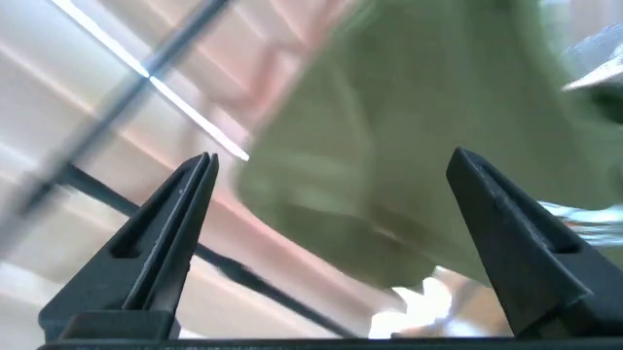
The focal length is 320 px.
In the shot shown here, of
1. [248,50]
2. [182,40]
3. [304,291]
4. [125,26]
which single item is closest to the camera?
[182,40]

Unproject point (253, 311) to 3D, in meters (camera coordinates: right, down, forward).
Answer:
(-0.138, 0.374, 0.843)

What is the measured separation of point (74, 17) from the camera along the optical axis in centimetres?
45.1

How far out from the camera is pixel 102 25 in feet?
1.538

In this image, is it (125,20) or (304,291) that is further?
(304,291)

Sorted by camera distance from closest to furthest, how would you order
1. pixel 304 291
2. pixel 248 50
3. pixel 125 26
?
pixel 125 26
pixel 248 50
pixel 304 291

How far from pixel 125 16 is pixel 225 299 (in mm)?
639

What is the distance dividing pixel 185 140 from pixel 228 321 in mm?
482

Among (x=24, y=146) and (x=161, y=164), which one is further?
(x=161, y=164)

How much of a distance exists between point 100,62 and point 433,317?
116.8cm

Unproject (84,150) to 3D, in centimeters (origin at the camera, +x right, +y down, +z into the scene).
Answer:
(-26.4, -2.6, 37.7)

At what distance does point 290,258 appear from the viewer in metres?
0.869

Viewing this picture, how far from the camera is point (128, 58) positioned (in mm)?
499

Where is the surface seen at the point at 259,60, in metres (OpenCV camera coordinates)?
(-0.088, -0.213, 0.609)

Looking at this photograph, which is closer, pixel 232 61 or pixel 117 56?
pixel 117 56

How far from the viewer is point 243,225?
2.526 ft

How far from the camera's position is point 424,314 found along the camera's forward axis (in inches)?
43.00

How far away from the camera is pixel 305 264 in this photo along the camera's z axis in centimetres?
90.6

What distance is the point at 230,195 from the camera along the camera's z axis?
724 mm

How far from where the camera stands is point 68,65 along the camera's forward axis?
49.2 cm

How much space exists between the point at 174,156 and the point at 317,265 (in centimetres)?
53.4

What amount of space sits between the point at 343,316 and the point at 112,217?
0.740m

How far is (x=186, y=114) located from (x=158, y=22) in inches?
6.10
